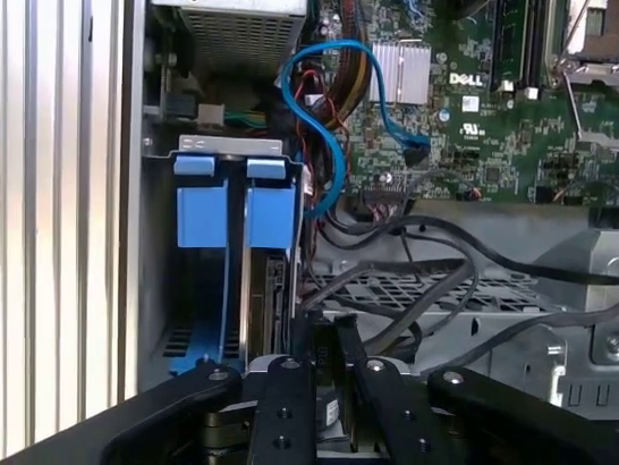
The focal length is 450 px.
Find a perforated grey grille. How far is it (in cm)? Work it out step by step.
Location: (242, 44)
Opposite edges: (195, 40), (291, 47)
Apparent size = √((291 − 195)² + (47 − 40)²) = 96 px
Real size ≈ 4.9 cm
Depth = focal length × real size / apparent size = 450 × 4.9 / 96 = 23.0 cm
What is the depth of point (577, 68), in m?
0.34
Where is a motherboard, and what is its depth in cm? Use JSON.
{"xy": [514, 119], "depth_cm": 34.7}
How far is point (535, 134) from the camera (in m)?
0.35
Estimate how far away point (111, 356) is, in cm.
34.5
